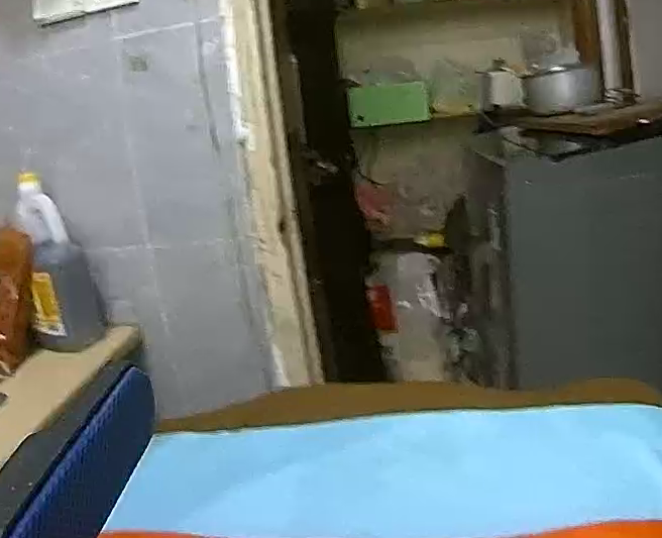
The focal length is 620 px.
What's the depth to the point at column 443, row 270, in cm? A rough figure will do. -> 184 centimetres
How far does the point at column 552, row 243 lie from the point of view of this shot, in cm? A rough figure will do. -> 115 centimetres
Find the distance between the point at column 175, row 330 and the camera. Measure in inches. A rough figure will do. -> 36 inches
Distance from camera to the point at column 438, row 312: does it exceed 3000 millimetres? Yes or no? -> no
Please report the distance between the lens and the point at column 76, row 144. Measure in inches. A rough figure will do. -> 33 inches
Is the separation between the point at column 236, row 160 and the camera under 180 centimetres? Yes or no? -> yes
